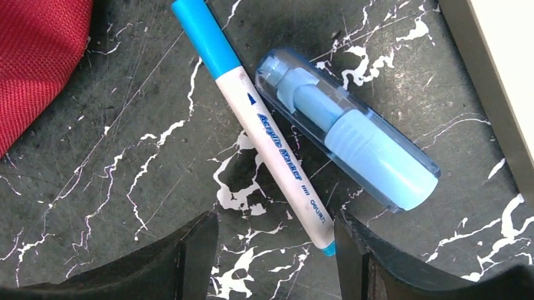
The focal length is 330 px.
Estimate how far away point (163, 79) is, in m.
0.141
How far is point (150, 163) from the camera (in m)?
0.157
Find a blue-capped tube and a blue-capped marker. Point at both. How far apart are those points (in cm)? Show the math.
Blue-capped tube: pixel (364, 145), depth ≈ 12.6 cm
Blue-capped marker: pixel (192, 13), depth ≈ 12.1 cm
Offset across the image ≈ 8.0 cm
Depth offset = 12.6 - 12.1 = 0.5 cm
Distance = sqrt(offset across the image^2 + depth offset^2) = sqrt(8.0^2 + 0.5^2) = 8.0 cm
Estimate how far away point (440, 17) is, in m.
0.121
